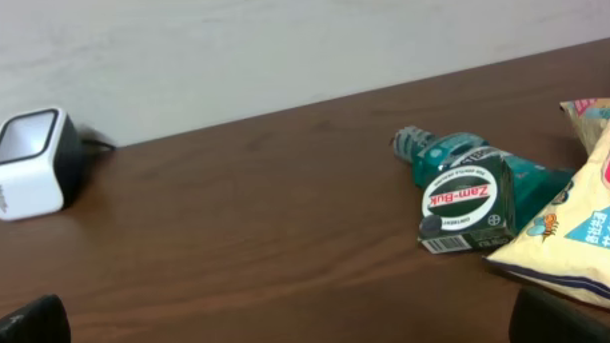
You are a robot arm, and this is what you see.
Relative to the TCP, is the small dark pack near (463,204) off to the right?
Yes

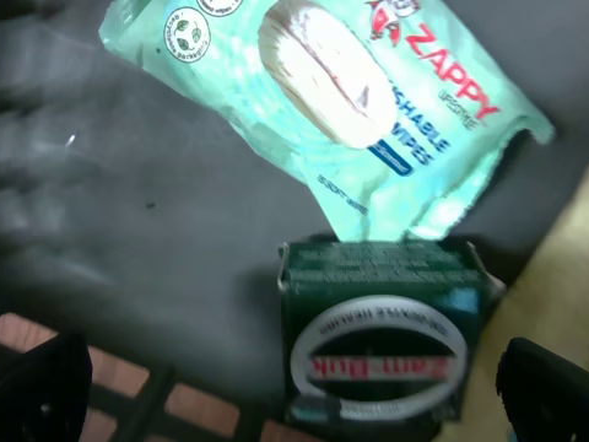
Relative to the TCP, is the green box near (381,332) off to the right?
Yes

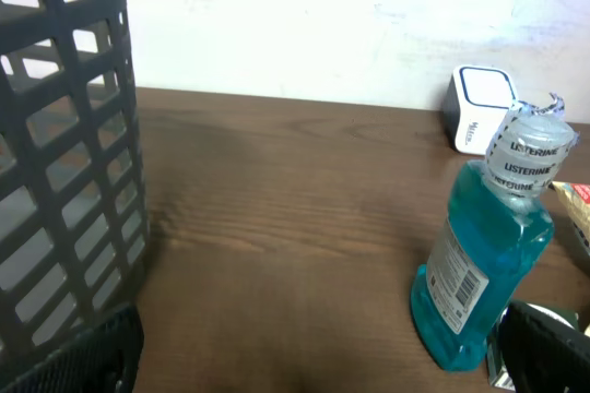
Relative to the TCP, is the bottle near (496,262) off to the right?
Yes

